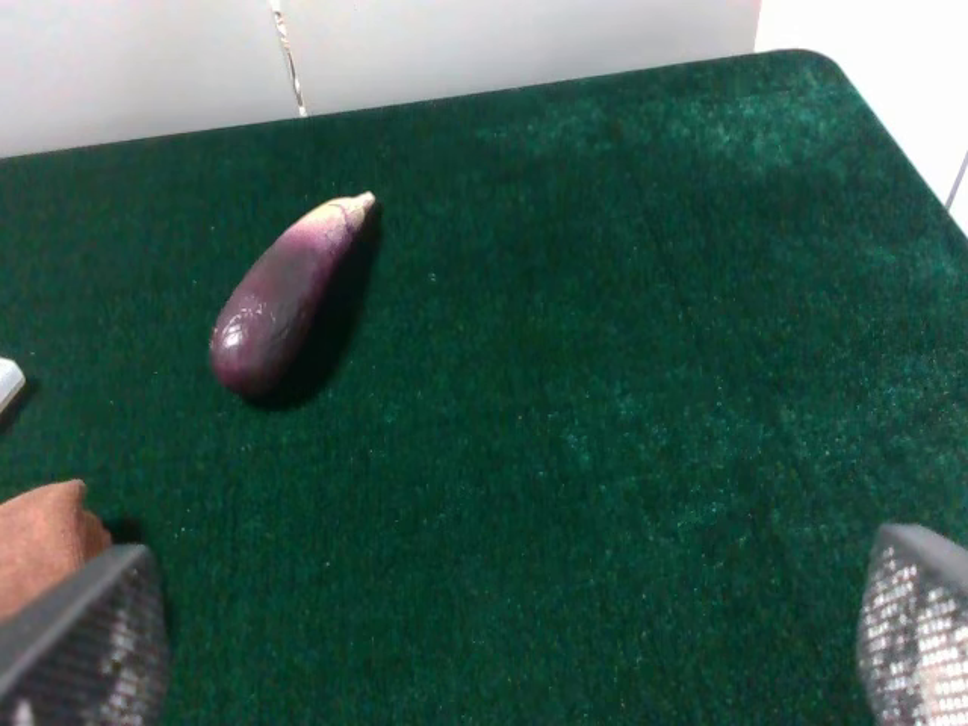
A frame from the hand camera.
<question>How far forward is the eggplant, measured from the fingertips along where the gripper points?</question>
<answer>34.8 centimeters</answer>
<question>lateral offset of the brown cloth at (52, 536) from the end effector's fingertips.</question>
<answer>18.8 centimeters to the left</answer>
<question>How far forward of the tool tip is the brown cloth, along the tool axis?</question>
<answer>24.0 centimeters</answer>
<question>Before grasping the eggplant, should you move the gripper right?</question>
<answer>No</answer>
